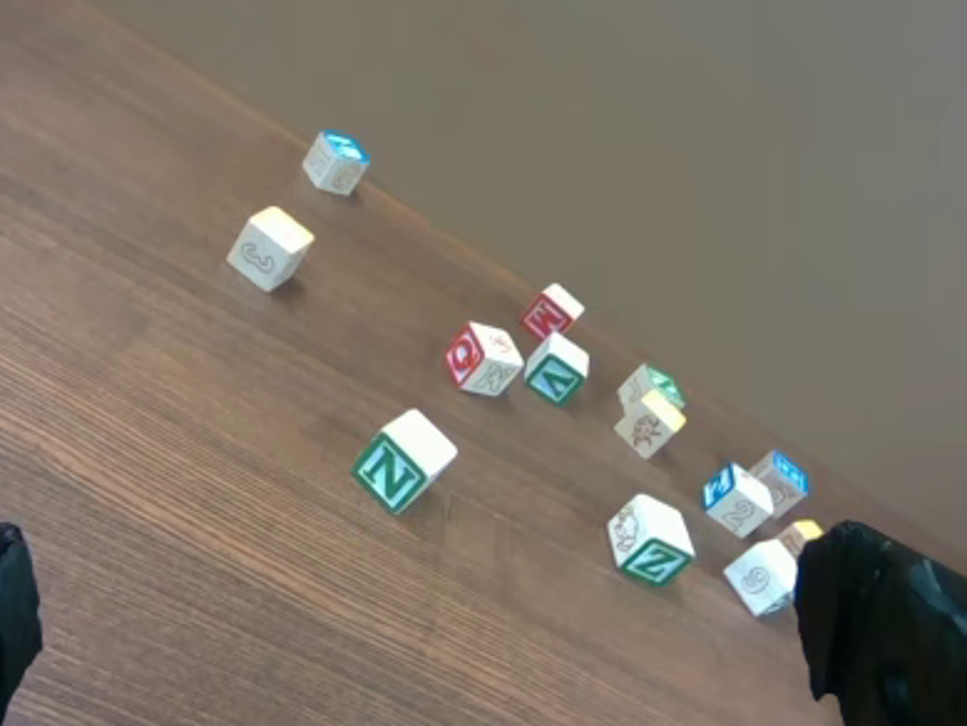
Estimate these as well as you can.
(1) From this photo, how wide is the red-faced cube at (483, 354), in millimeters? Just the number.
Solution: 39
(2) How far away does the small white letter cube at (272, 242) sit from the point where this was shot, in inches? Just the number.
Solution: 16.6
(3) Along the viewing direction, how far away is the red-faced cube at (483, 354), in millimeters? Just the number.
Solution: 457
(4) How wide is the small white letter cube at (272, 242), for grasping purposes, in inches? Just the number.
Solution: 1.3
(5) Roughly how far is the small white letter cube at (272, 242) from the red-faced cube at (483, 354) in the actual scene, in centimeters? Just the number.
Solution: 13.3
